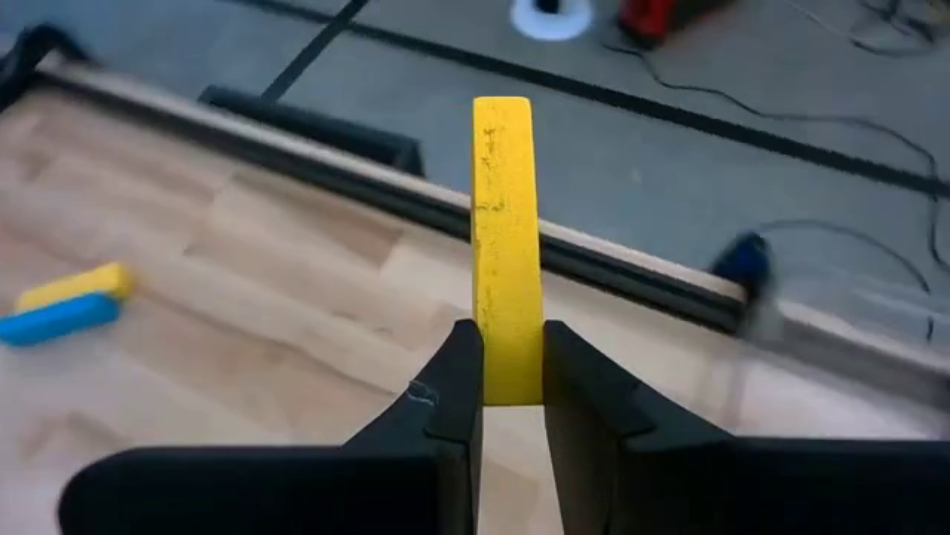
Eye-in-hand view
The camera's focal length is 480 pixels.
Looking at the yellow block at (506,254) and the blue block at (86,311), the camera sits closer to the yellow block.
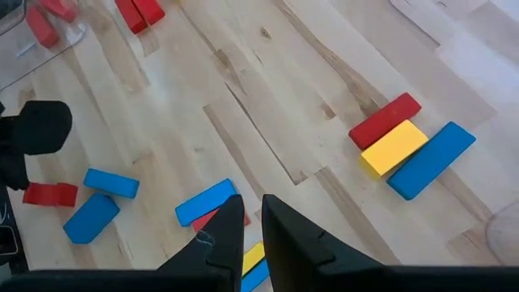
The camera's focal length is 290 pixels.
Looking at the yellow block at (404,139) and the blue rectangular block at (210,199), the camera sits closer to the yellow block.
